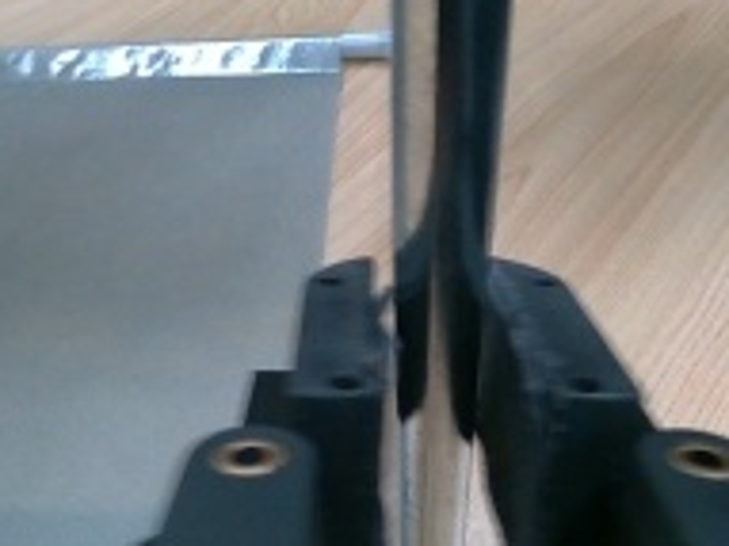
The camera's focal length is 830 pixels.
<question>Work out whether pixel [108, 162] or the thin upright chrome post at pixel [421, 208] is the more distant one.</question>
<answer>pixel [108, 162]</answer>
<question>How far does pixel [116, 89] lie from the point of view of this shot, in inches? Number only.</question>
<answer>13.4</answer>
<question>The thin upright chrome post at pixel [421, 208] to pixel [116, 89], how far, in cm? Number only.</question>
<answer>28.9</answer>
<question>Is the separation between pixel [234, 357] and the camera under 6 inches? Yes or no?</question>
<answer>No.</answer>
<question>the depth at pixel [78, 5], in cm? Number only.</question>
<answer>40.3</answer>
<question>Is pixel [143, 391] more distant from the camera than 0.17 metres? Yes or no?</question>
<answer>Yes.</answer>
